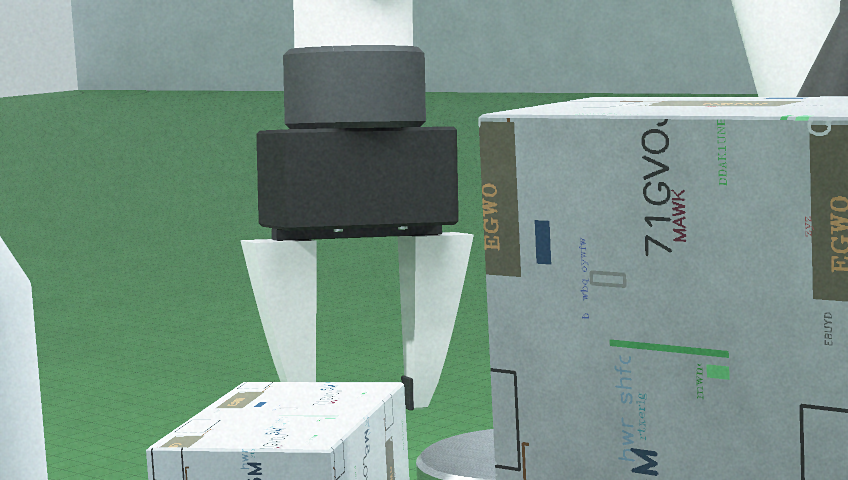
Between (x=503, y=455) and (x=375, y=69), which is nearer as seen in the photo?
(x=503, y=455)

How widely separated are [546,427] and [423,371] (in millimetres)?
449

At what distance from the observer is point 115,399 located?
1.356 metres

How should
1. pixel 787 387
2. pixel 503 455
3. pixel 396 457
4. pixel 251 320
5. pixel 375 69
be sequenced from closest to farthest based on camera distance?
pixel 787 387, pixel 503 455, pixel 396 457, pixel 375 69, pixel 251 320

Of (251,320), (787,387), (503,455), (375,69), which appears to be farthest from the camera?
(251,320)

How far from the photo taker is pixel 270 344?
0.908 meters

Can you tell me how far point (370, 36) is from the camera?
882 millimetres

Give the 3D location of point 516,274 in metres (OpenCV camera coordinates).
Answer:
(0.025, 0.009, 0.474)

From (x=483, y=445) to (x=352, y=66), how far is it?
23.7cm

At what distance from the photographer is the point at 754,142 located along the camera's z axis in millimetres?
425

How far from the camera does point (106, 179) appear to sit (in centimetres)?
297.1

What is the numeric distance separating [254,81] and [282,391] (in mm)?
4687

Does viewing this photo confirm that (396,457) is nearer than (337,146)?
Yes

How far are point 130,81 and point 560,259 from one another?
5.309m

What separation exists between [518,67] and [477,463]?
391.5 cm

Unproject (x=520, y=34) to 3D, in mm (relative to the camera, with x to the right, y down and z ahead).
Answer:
(245, -522, 4545)

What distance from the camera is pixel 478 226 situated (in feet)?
7.163

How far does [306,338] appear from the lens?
899mm

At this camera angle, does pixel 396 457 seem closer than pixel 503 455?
No

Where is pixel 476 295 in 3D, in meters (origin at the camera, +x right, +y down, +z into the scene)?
(0.050, 0.053, 1.714)

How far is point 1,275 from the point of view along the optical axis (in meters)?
0.434

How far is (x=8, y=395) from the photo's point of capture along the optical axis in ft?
1.414

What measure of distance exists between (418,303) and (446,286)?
1.7 cm
